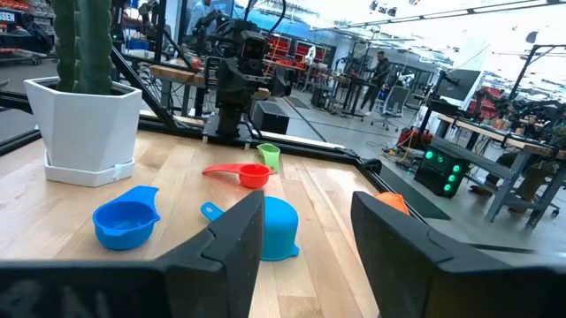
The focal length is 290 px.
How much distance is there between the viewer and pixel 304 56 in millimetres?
5288

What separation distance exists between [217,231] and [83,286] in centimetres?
3.7

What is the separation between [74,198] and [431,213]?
3016mm

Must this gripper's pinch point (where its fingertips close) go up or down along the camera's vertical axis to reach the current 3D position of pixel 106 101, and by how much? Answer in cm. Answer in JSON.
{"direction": "up", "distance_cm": 9.8}

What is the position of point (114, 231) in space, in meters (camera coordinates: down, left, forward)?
(0.079, 0.180, 0.306)

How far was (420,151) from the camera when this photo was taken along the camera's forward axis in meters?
4.00

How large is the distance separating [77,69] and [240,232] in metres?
0.44

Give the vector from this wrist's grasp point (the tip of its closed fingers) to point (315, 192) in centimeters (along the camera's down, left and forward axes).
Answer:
(5.1, -5.9, 48.7)

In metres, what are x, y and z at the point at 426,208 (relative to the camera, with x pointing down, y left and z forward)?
(0.512, -1.473, 2.893)

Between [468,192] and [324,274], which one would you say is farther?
[468,192]

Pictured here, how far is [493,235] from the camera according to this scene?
2.65 m

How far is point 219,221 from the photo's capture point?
0.255 feet

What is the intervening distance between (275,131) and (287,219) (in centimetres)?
239.2

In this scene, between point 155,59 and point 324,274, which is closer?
point 324,274

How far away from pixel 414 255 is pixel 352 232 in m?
0.43

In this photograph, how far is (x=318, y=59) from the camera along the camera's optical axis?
5.31 m

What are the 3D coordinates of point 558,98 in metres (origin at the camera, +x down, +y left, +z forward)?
(-0.653, -3.011, 3.089)

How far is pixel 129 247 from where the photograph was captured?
32.4cm

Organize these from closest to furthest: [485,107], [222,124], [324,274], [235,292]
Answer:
1. [235,292]
2. [324,274]
3. [222,124]
4. [485,107]

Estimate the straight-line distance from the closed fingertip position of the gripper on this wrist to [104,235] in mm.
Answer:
286

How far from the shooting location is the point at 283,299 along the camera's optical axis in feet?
1.04

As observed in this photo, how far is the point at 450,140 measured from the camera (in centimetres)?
375.0

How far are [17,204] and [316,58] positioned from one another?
538.0 centimetres

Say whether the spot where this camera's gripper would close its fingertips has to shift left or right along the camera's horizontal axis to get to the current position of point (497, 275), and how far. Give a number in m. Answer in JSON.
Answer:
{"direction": "right", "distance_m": 0.023}

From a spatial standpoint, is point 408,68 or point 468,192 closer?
point 468,192

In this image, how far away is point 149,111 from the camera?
2.494ft

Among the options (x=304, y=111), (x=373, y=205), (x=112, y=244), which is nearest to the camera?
(x=373, y=205)
